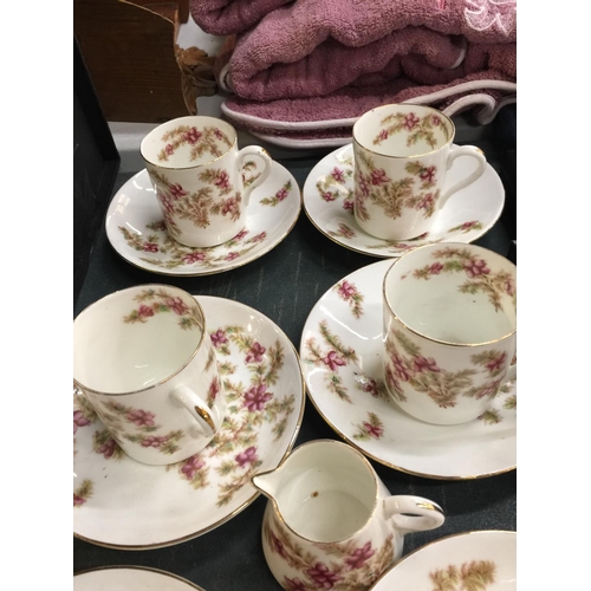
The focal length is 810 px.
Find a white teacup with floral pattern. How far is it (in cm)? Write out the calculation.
Pixel: (448, 330)
Edge pixels: (441, 422), (458, 245)
Span in the image = √((458 − 441)² + (422 − 245)²) = 178 px
Actual span ≈ 7.7 cm
Distance = focal length × actual span ÷ span in the image = 810 × 7.7 ÷ 178 = 35.0 cm
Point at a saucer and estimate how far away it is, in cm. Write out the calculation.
Pixel: (215, 468)
Edge pixels: (90, 541), (293, 350)
Span in the image = √((293 − 90)² + (541 − 350)²) = 279 px
Actual span ≈ 11.9 cm
Distance = focal length × actual span ÷ span in the image = 810 × 11.9 ÷ 279 = 34.5 cm
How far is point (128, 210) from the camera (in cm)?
47.0
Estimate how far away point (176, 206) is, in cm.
42.6
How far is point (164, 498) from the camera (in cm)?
33.3
